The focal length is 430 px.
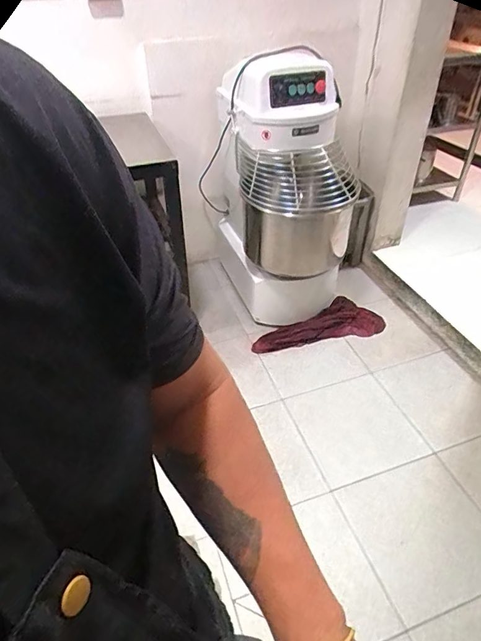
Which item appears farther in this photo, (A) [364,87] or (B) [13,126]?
(A) [364,87]

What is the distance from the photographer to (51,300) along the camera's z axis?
0.194 metres

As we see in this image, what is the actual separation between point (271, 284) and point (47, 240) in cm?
163.9

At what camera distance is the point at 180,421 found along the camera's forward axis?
0.360 metres

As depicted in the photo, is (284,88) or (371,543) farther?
(284,88)

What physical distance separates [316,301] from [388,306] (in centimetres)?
39.0

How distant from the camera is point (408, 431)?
153.8 cm

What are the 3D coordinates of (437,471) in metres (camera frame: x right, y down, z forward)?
(0.649, 0.498, 1.420)

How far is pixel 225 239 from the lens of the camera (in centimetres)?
216.7

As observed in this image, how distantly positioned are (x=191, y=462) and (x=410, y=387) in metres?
1.487

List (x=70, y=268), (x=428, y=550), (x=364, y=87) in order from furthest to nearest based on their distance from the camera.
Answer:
1. (x=364, y=87)
2. (x=428, y=550)
3. (x=70, y=268)

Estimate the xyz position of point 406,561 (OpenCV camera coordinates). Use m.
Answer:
(0.462, 0.669, 1.197)

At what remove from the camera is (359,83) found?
2048mm

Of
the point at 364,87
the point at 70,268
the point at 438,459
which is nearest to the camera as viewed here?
the point at 70,268

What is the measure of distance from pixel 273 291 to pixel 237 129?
66.6 cm

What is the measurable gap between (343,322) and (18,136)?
1.826 metres

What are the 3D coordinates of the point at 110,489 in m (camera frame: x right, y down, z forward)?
(-0.064, 0.083, 0.211)

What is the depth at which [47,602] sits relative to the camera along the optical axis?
0.587 feet

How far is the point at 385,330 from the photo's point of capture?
188.2cm

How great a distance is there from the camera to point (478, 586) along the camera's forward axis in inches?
44.89

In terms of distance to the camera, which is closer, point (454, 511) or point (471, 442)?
point (454, 511)

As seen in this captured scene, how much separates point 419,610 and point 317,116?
5.068 ft

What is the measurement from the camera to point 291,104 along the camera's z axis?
1.502 metres
